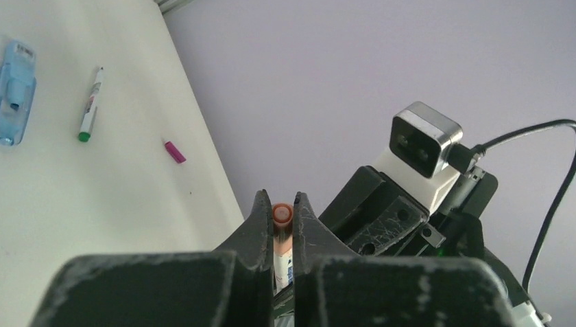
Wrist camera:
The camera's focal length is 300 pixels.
The surface at column 329, row 28 sits 0.683 m from the camera.
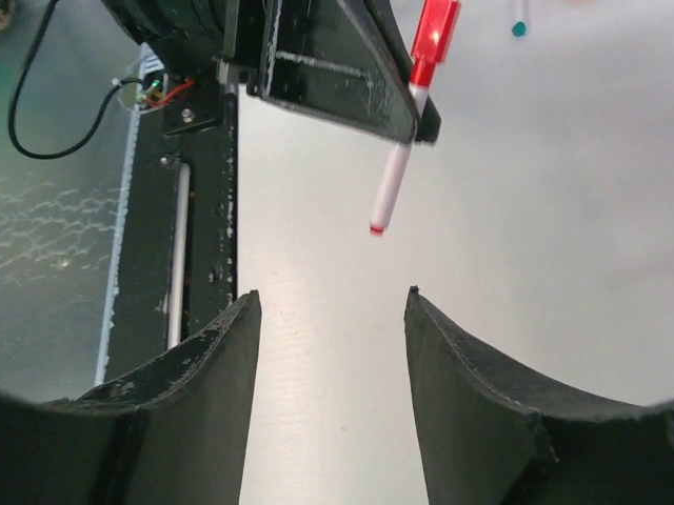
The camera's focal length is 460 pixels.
The surface at column 192, row 361 sits 0.090 m from the camera.
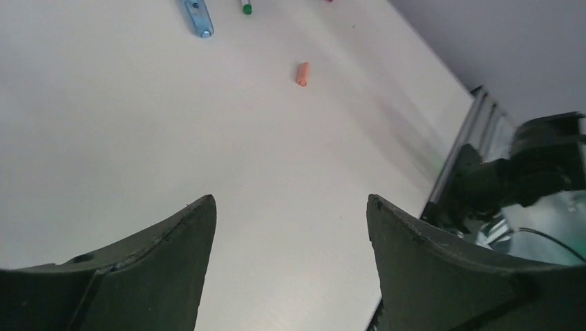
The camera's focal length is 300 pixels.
The surface at column 217, row 136 sits 0.278 m from the camera.
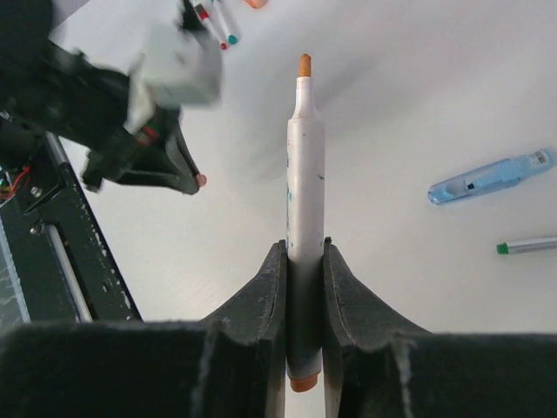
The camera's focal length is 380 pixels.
The surface at column 163, row 192 sits 0.485 m from the camera.
